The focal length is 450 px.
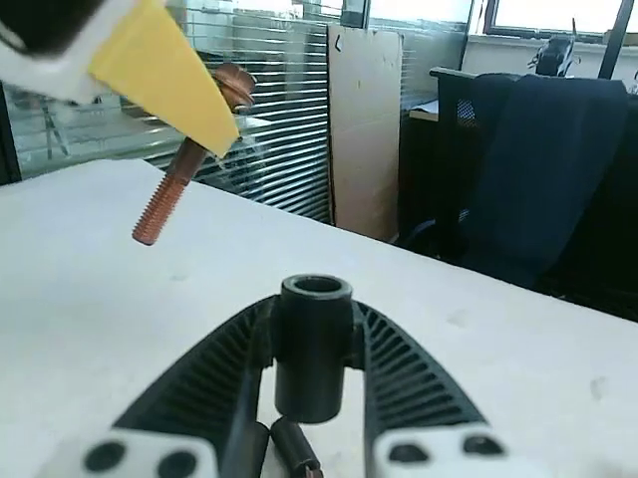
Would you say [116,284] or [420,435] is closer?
[420,435]

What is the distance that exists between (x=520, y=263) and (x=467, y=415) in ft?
2.08

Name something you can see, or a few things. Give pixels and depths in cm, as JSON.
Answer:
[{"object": "black sleeve", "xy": [315, 343], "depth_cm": 12.0}]

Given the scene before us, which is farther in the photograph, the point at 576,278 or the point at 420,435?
the point at 576,278

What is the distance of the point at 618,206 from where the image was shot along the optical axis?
0.63m

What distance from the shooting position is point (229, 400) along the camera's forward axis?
0.295 feet

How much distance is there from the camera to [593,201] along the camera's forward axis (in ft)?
2.10

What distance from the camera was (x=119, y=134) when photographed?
1.02 meters

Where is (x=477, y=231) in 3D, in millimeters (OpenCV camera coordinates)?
(228, -12, 689)

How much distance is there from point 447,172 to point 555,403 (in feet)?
1.77

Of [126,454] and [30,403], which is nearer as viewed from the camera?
[126,454]

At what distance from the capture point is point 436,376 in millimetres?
97

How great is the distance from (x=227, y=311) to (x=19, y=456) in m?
0.17

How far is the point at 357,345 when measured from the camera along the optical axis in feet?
0.40

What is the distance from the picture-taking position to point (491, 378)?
322 millimetres

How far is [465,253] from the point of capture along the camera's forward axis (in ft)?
2.37

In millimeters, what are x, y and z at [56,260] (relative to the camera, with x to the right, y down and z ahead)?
(-261, 20, 434)

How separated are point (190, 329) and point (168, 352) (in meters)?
0.03
